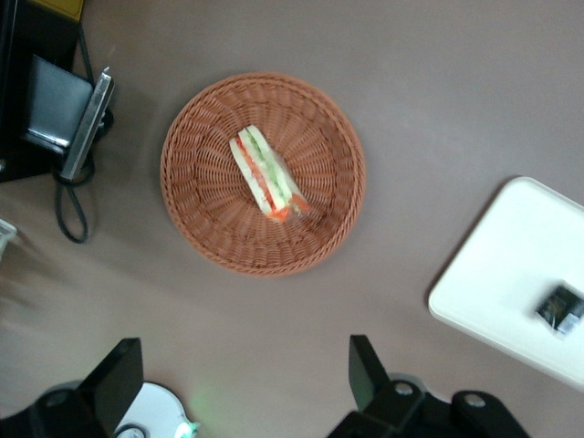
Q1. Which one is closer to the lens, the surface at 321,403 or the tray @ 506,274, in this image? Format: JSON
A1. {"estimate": "tray @ 506,274"}

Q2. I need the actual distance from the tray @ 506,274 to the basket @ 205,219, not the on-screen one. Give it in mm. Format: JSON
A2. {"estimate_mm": 507}

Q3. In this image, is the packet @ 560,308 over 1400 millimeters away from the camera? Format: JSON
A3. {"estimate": false}

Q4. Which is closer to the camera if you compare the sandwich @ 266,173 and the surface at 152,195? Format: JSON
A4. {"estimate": "sandwich @ 266,173"}

